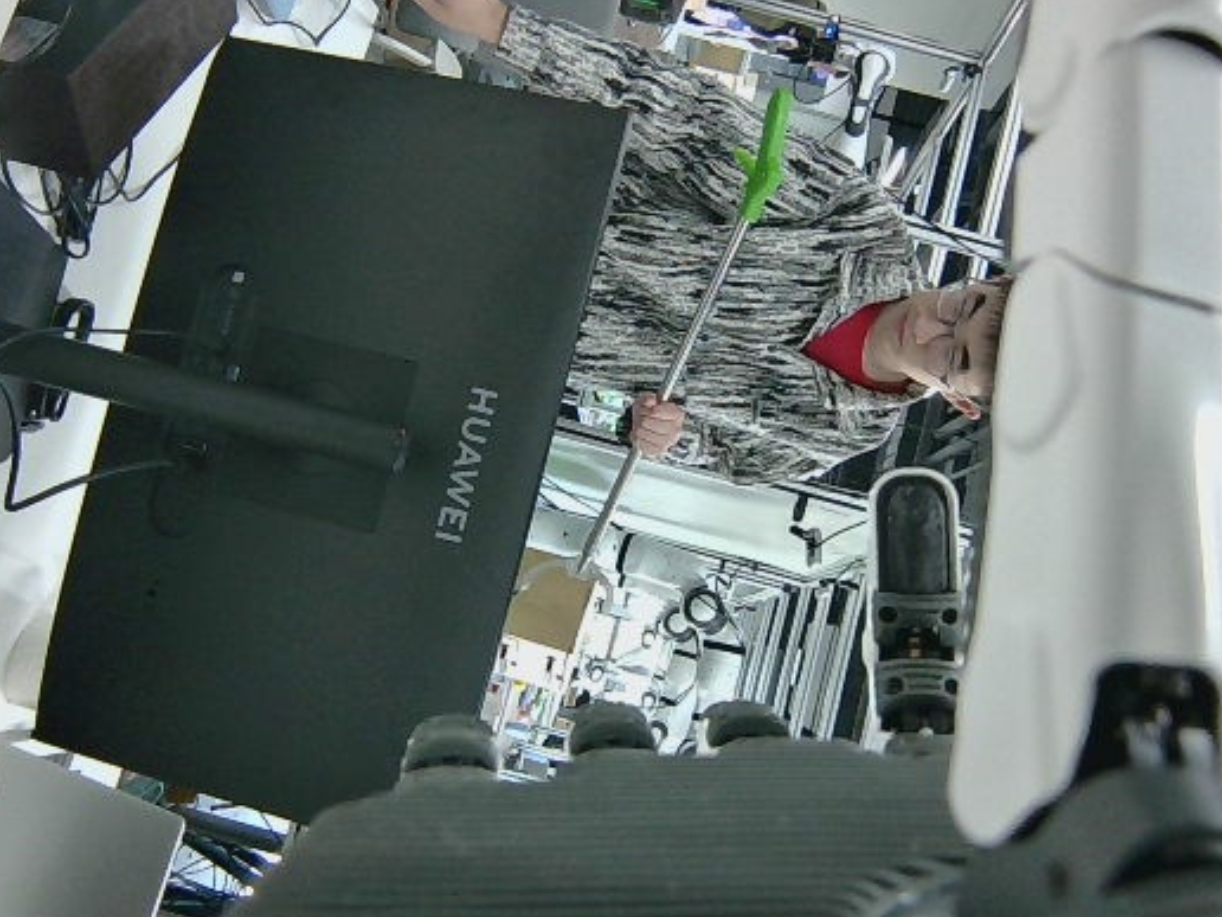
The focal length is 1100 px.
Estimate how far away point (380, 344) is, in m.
0.765
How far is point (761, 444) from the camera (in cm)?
180.1
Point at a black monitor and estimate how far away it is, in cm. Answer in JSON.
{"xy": [380, 233], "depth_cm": 77.6}
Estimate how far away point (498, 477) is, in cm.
74.9
